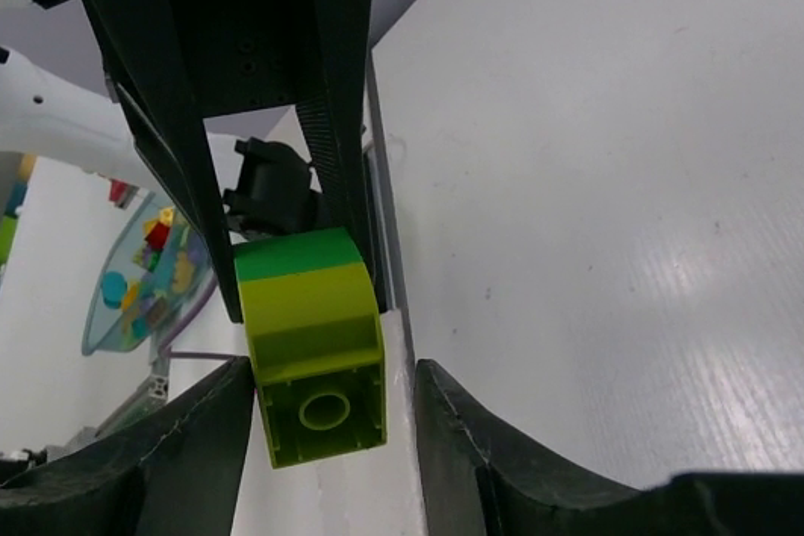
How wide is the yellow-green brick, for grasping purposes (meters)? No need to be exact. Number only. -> 0.03
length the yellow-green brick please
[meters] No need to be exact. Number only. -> 0.06
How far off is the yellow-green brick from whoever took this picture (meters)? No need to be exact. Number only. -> 0.14
